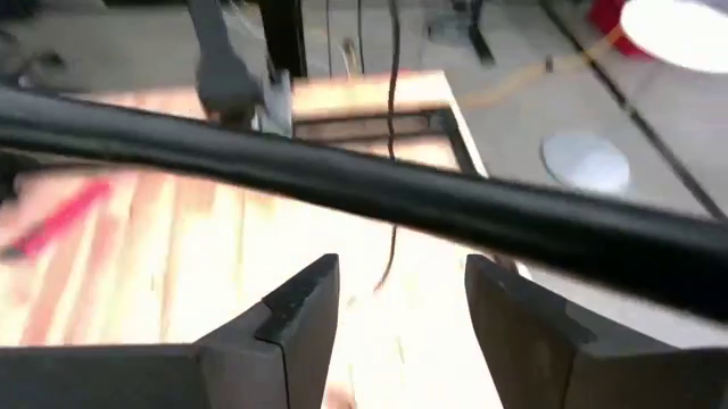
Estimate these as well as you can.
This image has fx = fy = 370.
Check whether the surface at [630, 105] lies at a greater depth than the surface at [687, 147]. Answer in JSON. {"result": false}
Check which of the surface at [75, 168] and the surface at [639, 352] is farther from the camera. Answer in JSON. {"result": "surface at [75, 168]"}
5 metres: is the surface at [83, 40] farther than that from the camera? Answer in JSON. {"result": false}
